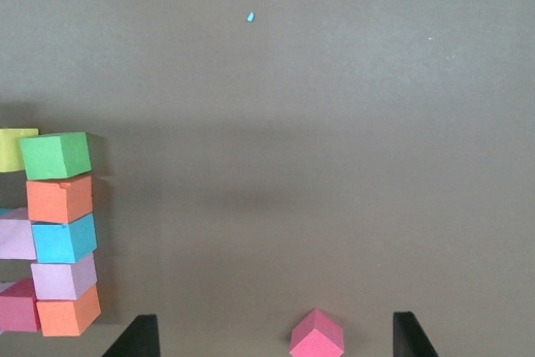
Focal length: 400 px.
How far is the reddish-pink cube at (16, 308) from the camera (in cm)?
63.0
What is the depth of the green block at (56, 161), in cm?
54.5
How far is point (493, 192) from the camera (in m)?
0.59
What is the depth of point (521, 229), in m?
0.60
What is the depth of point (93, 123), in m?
0.60
